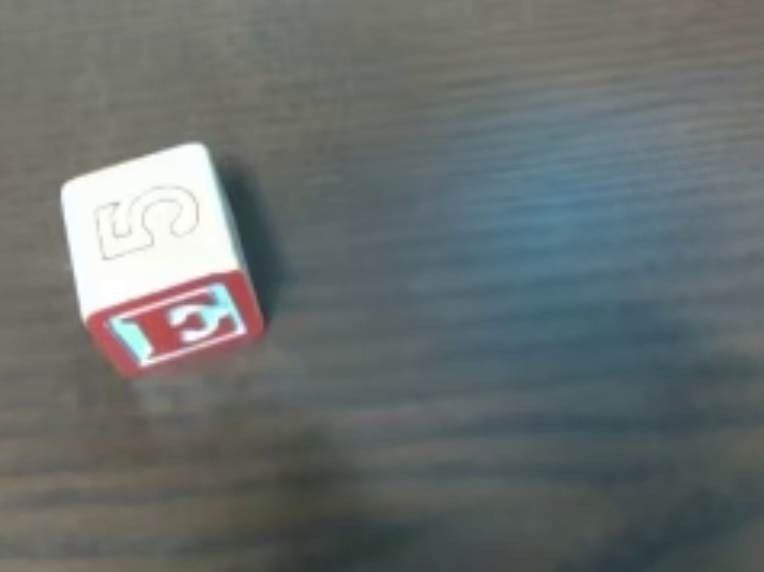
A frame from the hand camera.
Is the block at column 162, row 277 narrow enough to grasp if the fingers open to 2 inches? True or false? True.
Must the block at column 162, row 277 go left or right to be in the horizontal centre of the picture? Right.
